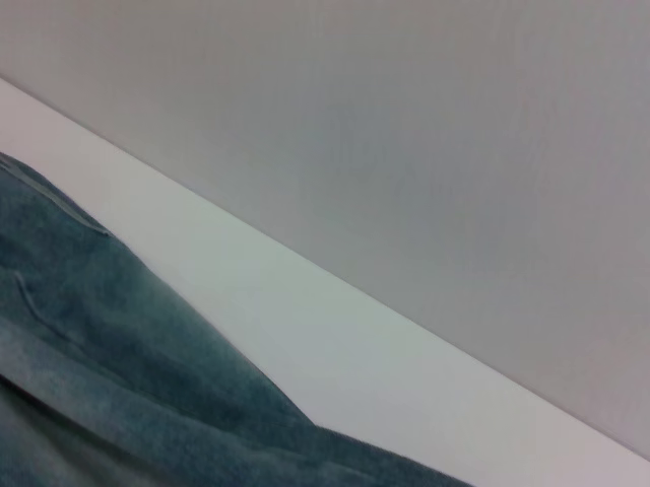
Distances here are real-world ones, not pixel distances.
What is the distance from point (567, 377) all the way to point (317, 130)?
19.7 centimetres

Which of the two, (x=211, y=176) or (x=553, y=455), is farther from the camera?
(x=211, y=176)

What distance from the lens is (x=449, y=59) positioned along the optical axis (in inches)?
11.92

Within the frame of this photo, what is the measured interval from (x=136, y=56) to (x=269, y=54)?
0.428ft

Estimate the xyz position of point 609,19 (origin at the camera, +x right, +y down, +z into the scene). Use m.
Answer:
(0.114, -0.093, 0.256)

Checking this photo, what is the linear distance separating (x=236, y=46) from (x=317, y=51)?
0.065 m

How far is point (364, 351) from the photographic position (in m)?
0.346

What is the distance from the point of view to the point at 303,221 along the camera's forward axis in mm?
404

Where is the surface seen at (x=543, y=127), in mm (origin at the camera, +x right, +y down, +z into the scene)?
(98, -54, 286)

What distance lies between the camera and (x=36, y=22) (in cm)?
50.7

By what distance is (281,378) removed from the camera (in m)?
0.315

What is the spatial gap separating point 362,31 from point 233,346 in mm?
181

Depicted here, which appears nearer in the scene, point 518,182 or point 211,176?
point 518,182

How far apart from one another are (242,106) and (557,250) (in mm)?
215

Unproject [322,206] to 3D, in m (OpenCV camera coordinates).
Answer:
(-0.006, -0.024, 0.388)

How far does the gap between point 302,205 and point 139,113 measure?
0.162 meters

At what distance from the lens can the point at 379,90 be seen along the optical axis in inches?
13.07

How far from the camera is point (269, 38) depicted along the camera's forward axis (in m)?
0.369

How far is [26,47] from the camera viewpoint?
52.6cm

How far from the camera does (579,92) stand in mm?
272
